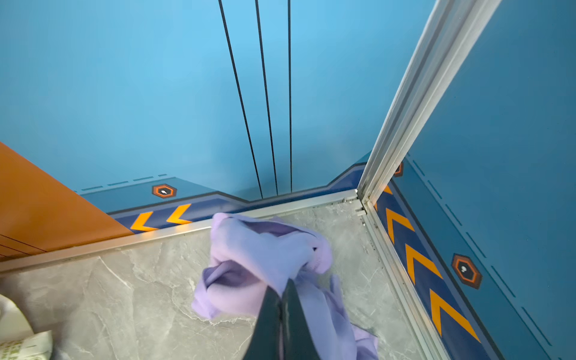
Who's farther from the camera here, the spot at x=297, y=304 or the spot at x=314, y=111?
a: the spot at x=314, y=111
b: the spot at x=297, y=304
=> a
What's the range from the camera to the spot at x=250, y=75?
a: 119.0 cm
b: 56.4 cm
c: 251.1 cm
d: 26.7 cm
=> d
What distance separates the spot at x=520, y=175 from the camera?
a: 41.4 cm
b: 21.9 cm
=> b
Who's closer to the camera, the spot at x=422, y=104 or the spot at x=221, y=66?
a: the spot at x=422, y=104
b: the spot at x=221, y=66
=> b
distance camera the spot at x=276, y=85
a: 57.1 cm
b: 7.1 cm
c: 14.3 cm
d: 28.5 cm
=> d
